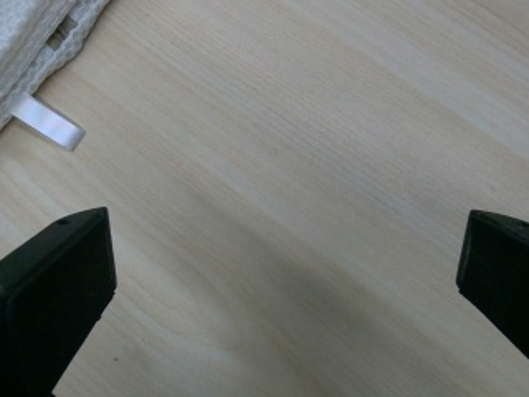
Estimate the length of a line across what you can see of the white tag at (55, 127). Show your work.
True size ≈ 3.3 cm
Endpoints: (17, 102), (78, 142)
Size in the image = sqrt((78 - 17)^2 + (142 - 102)^2) = 73 px
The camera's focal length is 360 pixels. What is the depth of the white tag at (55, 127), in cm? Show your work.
Depth = focal length * true size / size in the image = 360 * 3.3 / 73 = 16.3 cm
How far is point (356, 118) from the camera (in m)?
0.150
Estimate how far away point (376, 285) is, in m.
0.139
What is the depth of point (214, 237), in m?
0.146
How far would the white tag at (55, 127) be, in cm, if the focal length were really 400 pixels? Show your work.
Depth = focal length * true size / size in the image = 400 * 3.3 / 73 = 18.1 cm
